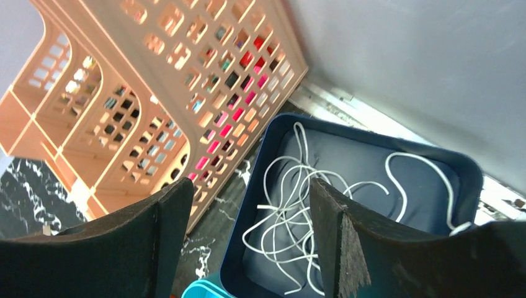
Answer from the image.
<question>Which half of the picture (right or left) would you mask so that the part of the navy tray located at (x=349, y=151) stays visible?</question>
<answer>left</answer>
<question>For a person standing where the camera is and facing the same way, which hand, left or right, is nearer to the navy tray located at (x=349, y=151)?</question>
<answer>right</answer>
